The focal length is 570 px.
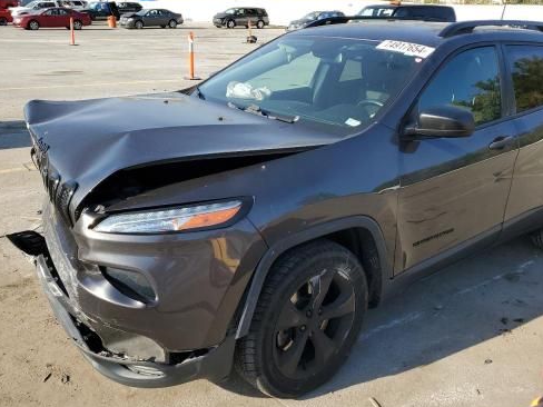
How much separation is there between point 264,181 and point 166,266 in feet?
1.74

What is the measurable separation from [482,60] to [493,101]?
0.88ft

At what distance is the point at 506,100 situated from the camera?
11.8 feet

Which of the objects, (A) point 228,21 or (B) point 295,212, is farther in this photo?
(A) point 228,21

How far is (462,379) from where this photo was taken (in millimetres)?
3015

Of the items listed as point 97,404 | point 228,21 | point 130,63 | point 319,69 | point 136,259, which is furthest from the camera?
point 228,21

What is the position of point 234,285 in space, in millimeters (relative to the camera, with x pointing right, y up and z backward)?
(-150, -332, -2327)

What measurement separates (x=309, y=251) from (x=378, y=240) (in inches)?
18.1

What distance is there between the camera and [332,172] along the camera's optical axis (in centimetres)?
260

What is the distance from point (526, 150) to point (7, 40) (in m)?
26.0

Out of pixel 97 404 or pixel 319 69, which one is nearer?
pixel 97 404

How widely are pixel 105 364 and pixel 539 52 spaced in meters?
3.53

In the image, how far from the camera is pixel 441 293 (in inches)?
154

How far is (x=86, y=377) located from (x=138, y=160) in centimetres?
134

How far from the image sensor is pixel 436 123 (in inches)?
110

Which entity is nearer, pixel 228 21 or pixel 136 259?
pixel 136 259

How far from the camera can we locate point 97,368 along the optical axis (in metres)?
2.44

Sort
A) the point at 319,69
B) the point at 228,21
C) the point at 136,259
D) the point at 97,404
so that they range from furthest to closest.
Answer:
the point at 228,21 → the point at 319,69 → the point at 97,404 → the point at 136,259

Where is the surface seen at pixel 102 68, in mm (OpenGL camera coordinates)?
(-4703, 3783, -15985)

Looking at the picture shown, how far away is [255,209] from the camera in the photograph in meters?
2.33

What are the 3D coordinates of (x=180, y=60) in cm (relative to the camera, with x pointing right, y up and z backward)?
(-300, 474, -1884)

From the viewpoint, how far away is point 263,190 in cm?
236

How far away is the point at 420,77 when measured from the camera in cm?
309
